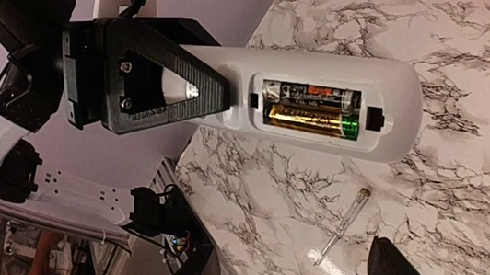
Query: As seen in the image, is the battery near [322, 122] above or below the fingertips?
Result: The battery near [322, 122] appears above the fingertips in the image.
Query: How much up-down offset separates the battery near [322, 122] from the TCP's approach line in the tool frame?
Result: Just 0.019 m up.
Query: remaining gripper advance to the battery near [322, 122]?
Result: 0.054 m more.
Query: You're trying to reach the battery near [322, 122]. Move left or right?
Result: right
